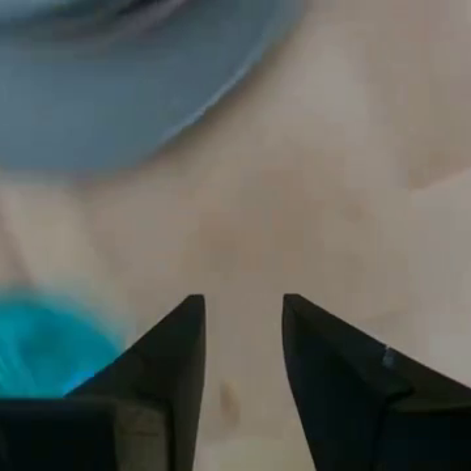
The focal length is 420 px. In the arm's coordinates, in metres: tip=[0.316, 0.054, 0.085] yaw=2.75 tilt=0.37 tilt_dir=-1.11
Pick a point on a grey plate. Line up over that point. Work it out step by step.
Grey plate: pixel (63, 90)
Where the gripper would land: (277, 257)
Error right in the image ≈ -0.101 m
Error up in the image ≈ 0.076 m
Image right, in the arm's axes = (cos(yaw), sin(yaw)) = (cos(2.75), sin(2.75)) = (-0.924, 0.382)
Image up, in the arm's axes = (-sin(yaw), cos(yaw)) = (-0.382, -0.924)
Move = error right × image right + error up × image up = -0.101 × (-0.924, 0.382) + 0.076 × (-0.382, -0.924) = (0.064, -0.109) m
Target = tip + move = (0.316, 0.054) + (0.064, -0.109) = (0.380, -0.055) m
Length of the move = √(0.064² + (-0.109)²) = 0.126 m
Already lined up (within 0.02 m)? 0.126 ≥ 0.02, so no
